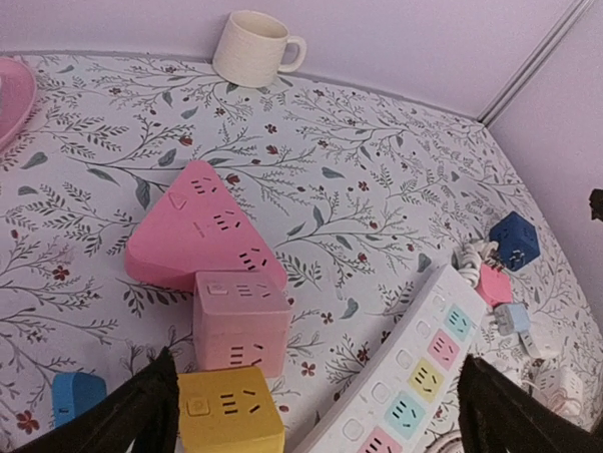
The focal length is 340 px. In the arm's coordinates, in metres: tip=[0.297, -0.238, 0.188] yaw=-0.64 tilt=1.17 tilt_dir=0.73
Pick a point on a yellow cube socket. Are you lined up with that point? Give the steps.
Yellow cube socket: at (227, 410)
Going straight down, the gripper lands at: (239, 407)
Error right in the picture ~ -0.007 m
Error up in the picture ~ -0.003 m
Picture right, in the arm's axes = (cos(yaw), sin(yaw)) = (cos(-0.64), sin(-0.64)) = (0.802, -0.597)
Picture up, in the arm's axes = (-sin(yaw), cos(yaw)) = (0.597, 0.802)
Move = error right * picture right + error up * picture up = -0.007 * (0.802, -0.597) + (-0.003) * (0.597, 0.802) = (-0.007, 0.002) m
New position = tip + move = (0.297, -0.238) + (-0.007, 0.002) = (0.290, -0.236) m
Distance to move = sqrt((-0.007)**2 + 0.002**2) = 0.007 m
Lined up (within 0.02 m)? 0.007 < 0.02, so yes
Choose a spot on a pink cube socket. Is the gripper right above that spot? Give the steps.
Pink cube socket: at (241, 310)
Going straight down, the gripper lands at: (239, 407)
Error right in the picture ~ -0.006 m
Error up in the picture ~ 0.059 m
Picture right, in the arm's axes = (cos(yaw), sin(yaw)) = (cos(-0.64), sin(-0.64)) = (0.802, -0.597)
Picture up, in the arm's axes = (-sin(yaw), cos(yaw)) = (0.597, 0.802)
Move = error right * picture right + error up * picture up = -0.006 * (0.802, -0.597) + 0.059 * (0.597, 0.802) = (0.030, 0.051) m
New position = tip + move = (0.297, -0.238) + (0.030, 0.051) = (0.327, -0.187) m
Distance to move = sqrt(0.030**2 + 0.051**2) = 0.059 m
Lined up (within 0.02 m)? 0.059 >= 0.02, so no
